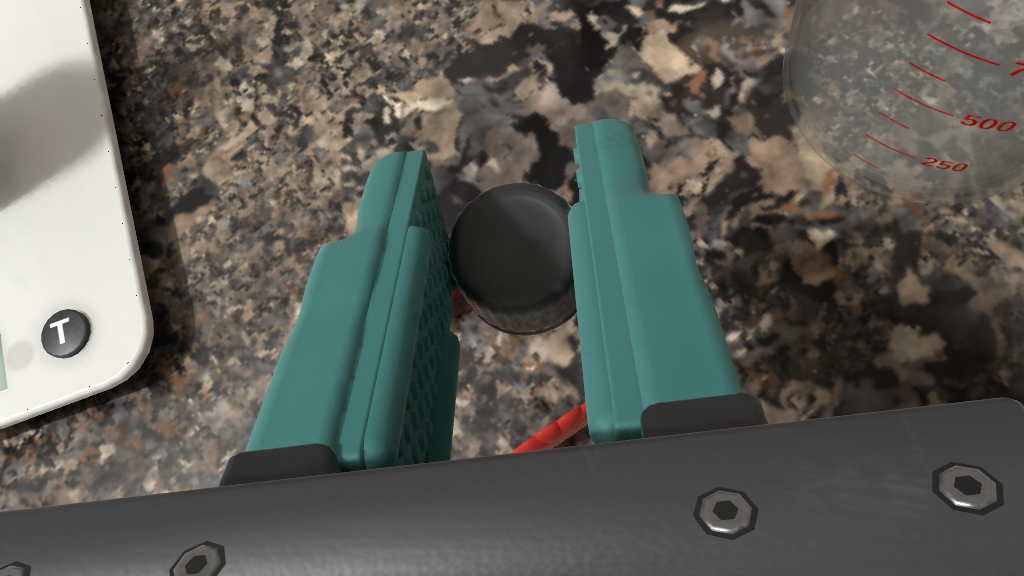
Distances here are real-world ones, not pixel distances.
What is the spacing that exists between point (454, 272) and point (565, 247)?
2.1 cm

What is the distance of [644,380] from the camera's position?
0.283 ft

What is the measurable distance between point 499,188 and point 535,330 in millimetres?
29

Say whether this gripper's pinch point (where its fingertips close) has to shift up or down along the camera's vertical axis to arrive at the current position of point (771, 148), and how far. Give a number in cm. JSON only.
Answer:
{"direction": "up", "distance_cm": 3.4}

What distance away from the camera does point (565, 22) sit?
12.25 inches

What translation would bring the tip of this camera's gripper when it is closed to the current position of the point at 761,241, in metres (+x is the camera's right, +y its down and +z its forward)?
(0.088, 0.001, 0.124)

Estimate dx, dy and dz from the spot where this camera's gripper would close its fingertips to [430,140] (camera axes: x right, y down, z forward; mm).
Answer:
(-32, -40, 152)

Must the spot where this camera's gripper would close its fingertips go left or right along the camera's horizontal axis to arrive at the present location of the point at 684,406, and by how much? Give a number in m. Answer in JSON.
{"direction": "right", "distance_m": 0.018}

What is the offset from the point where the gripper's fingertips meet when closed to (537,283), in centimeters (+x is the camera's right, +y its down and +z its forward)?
(0.5, 1.6, -0.8)

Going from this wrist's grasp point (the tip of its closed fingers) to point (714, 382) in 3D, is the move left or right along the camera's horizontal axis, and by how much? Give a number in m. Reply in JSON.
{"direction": "right", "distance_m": 0.022}

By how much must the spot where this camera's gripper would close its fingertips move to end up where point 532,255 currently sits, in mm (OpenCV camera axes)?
(4, 11, -6)

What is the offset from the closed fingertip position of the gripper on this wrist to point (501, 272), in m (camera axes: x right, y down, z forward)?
(-0.002, 0.014, -0.006)

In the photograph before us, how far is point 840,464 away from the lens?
0.062 metres

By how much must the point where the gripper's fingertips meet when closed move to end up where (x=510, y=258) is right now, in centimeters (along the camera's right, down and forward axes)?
(0.0, 1.2, -0.6)

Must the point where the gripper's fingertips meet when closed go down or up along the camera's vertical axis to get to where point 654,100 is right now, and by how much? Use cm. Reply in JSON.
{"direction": "up", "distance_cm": 5.4}

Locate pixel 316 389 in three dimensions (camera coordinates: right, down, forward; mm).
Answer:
(-24, 12, 95)

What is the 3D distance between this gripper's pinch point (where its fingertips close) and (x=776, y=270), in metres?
0.152

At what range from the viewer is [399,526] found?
6.5 cm

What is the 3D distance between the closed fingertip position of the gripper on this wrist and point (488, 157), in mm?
151

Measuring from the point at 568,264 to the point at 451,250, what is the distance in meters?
0.023
